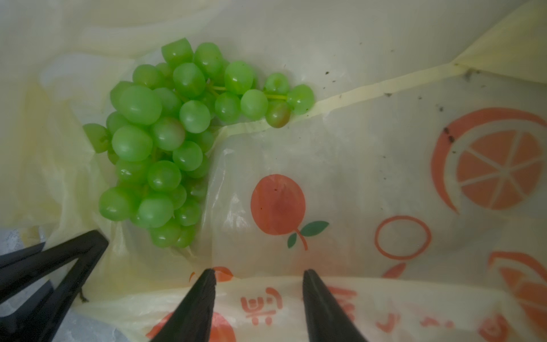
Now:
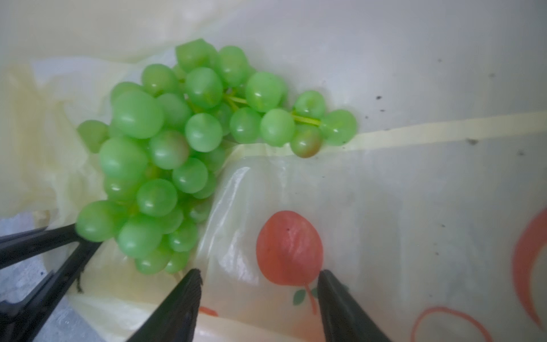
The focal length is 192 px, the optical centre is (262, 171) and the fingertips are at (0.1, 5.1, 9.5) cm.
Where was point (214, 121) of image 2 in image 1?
[202, 106]
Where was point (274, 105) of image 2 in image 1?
[249, 87]
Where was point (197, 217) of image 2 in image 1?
[197, 194]
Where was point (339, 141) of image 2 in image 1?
[303, 110]
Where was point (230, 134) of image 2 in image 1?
[215, 118]
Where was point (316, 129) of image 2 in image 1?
[284, 103]
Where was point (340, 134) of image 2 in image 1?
[302, 103]
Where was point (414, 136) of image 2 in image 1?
[354, 97]
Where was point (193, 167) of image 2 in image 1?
[190, 148]
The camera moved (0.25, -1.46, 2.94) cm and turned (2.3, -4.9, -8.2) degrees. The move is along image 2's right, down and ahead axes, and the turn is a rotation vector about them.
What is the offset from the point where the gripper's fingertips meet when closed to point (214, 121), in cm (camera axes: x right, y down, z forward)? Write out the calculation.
Match in image 1: (202, 106)
Lens distortion: small
Without the rotation = (202, 106) rotated by (-2.3, 4.9, 8.2) degrees = (229, 109)
Shift in x = 229 - 214 = 15 px
Pixels from centre = 229 - 262 = -33 px
Depth = (focal length * move right - pixels from centre * move ahead) / shift = (192 * 0.25 - (-33) * 2.94) / 15 = (48 - (-97.02)) / 15 = 145.02 / 15 = 9.7 cm
Right of the camera ~ -2.5 cm
Down from the camera ~ -2.3 cm
From the fingertips = (right, down, depth) - fingertips = (-2.5, -2.3, 9.7) - (0.1, 5.1, 9.5) = (-2.6, -7.4, 0.2) cm
Between the fingers? no
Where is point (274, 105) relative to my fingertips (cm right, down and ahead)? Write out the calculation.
Match in image 1: (249, 87)
Lens distortion: small
Without the rotation = (249, 87) rotated by (-2.3, 4.9, 8.2) degrees = (277, 96)
Shift in y = 96 - 105 = -9 px, too small to triangulate
Estimated depth ~ 10.6 cm
Right of the camera ~ 0.7 cm
Down from the camera ~ -3.4 cm
From the fingertips = (right, down, depth) - fingertips = (0.7, -3.4, 10.6) - (0.1, 5.1, 9.5) = (0.6, -8.5, 1.1) cm
Between the fingers? no
